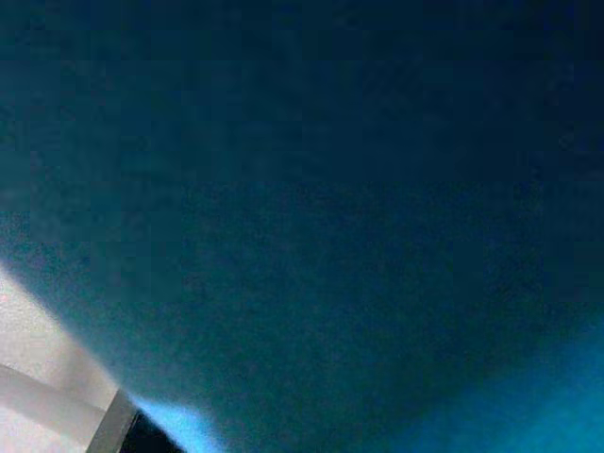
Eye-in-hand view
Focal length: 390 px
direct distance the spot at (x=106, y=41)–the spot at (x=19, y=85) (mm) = 17
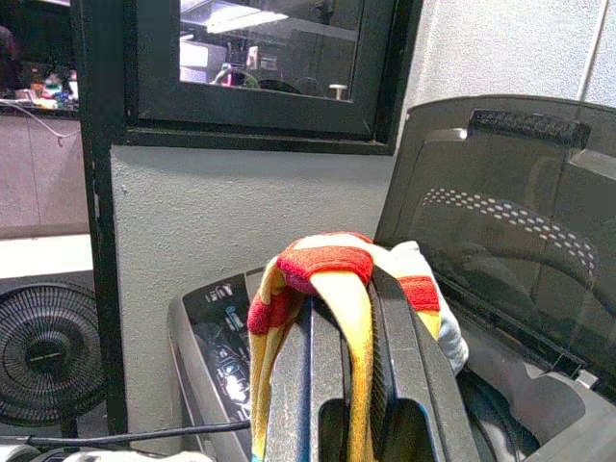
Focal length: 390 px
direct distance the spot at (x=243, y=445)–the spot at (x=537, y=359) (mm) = 373
